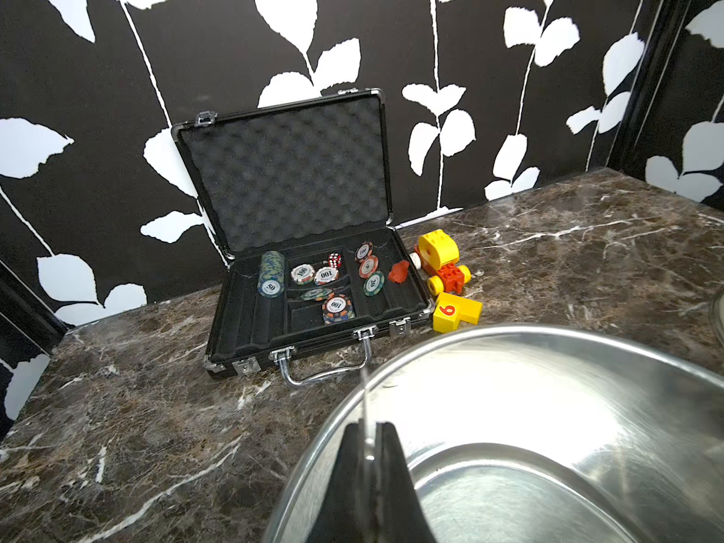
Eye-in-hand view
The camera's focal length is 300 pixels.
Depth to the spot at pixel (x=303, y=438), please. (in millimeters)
329 mm.
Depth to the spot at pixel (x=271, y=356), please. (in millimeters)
375 mm.
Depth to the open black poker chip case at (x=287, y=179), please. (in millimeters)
482 mm.
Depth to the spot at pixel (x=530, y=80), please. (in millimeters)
553 mm.
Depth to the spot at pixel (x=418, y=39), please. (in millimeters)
465 mm.
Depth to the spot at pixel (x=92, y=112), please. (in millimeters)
403 mm.
